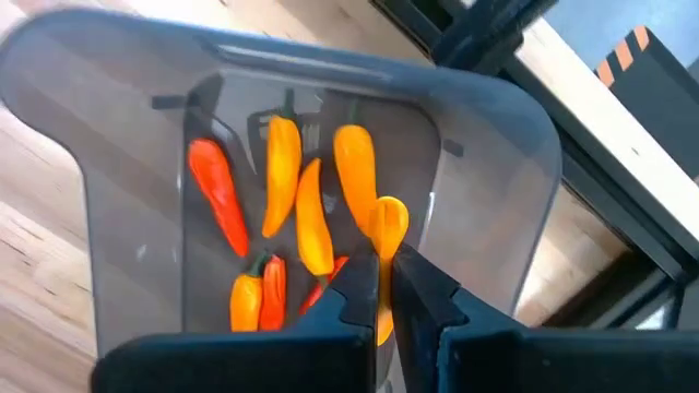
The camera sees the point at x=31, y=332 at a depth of 19.7 cm.
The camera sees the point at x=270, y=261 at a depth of 17.7 cm.
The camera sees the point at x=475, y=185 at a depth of 17.5 cm.
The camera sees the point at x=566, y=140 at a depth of 15.6 cm.
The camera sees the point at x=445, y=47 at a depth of 13.5 cm.
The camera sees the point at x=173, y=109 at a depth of 16.3 cm.
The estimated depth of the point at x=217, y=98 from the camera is 16.1 cm.
